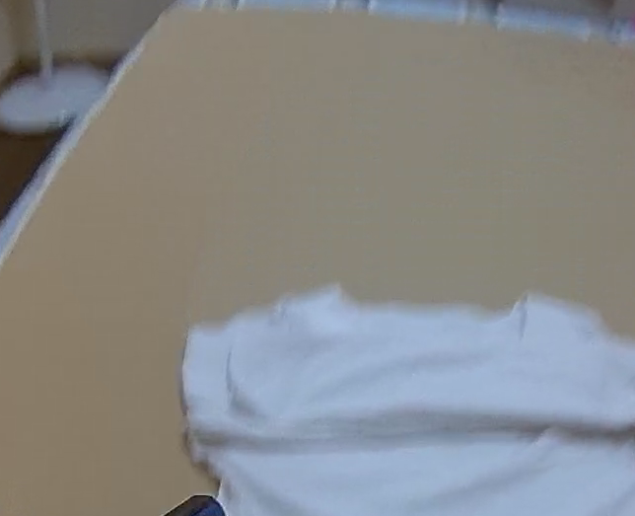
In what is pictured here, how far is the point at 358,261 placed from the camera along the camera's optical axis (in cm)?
96.8

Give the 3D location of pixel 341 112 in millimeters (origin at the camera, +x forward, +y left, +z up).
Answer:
(1304, -39, 260)

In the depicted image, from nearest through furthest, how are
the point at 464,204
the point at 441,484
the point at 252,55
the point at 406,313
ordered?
the point at 441,484
the point at 406,313
the point at 464,204
the point at 252,55

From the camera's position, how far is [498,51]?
1604mm

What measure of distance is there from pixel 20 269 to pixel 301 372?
432mm

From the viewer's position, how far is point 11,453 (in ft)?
2.315

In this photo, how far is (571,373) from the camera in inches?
30.88

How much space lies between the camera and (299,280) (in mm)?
934

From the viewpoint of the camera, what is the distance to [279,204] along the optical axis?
1068 millimetres

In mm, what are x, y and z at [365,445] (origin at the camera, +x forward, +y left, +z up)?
(709, -45, -184)

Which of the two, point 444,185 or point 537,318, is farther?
point 444,185

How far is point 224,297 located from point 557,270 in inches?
17.63

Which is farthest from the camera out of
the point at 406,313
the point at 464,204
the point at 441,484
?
the point at 464,204

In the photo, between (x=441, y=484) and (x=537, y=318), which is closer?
(x=441, y=484)

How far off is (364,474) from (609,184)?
0.737 metres

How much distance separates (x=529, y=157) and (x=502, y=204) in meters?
0.174

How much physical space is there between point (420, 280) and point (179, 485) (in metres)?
0.418

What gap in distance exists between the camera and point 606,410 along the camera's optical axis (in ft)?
2.416

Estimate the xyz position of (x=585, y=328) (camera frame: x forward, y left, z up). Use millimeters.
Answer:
(848, -324, -83)

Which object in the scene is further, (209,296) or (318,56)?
(318,56)

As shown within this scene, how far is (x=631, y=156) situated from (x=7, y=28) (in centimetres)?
203.3

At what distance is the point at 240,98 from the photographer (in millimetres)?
1341

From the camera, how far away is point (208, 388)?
760 millimetres
